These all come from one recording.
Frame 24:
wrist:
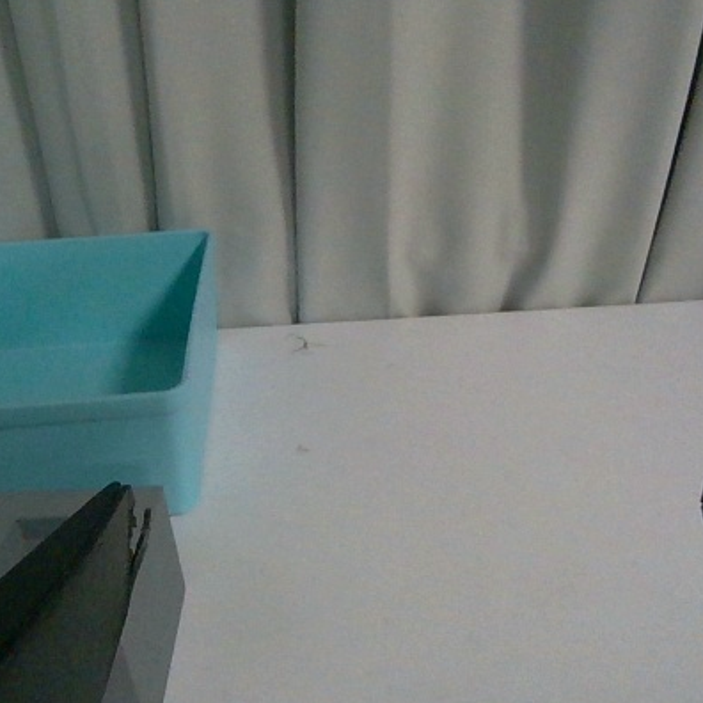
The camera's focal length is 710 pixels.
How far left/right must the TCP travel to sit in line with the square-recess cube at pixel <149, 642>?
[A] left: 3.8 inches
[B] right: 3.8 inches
A
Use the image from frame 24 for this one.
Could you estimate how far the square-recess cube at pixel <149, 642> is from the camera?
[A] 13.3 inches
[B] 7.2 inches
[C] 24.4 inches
A
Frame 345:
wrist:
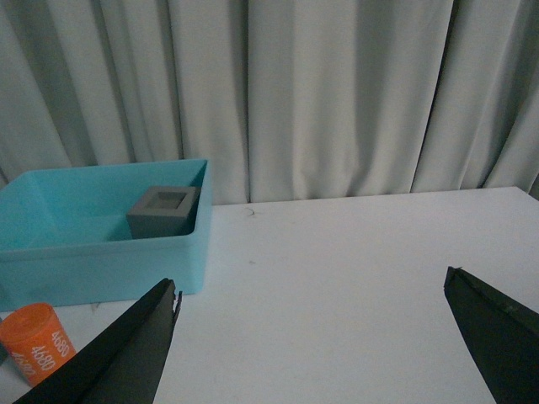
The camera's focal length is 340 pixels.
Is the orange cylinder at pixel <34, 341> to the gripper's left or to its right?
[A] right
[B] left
B
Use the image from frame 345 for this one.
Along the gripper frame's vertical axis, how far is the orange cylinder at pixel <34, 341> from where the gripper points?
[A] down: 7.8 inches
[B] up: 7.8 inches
A
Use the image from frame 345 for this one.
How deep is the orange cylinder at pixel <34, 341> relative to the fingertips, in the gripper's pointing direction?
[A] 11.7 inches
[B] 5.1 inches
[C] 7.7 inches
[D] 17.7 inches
B
